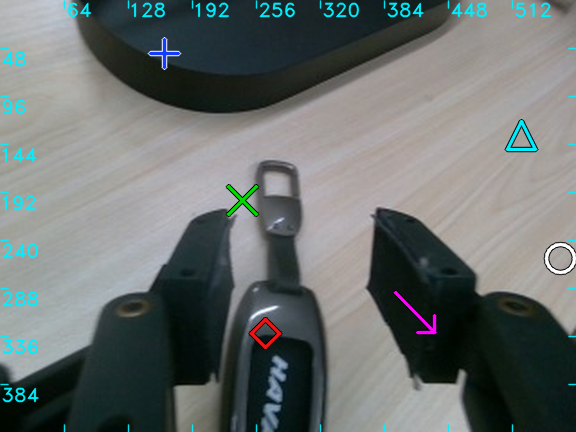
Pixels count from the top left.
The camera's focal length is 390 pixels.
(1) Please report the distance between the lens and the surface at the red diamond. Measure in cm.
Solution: 15.0
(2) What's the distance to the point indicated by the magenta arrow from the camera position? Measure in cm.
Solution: 7.6
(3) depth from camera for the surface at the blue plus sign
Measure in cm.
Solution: 21.2
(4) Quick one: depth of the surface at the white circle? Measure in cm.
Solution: 23.3
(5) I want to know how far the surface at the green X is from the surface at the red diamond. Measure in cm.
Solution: 6.9
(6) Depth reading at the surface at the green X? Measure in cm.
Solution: 19.2
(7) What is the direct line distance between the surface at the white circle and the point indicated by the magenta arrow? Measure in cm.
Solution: 20.3
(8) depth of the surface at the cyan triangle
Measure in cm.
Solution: 26.8
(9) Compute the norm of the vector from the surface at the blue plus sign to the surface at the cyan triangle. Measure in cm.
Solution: 23.3
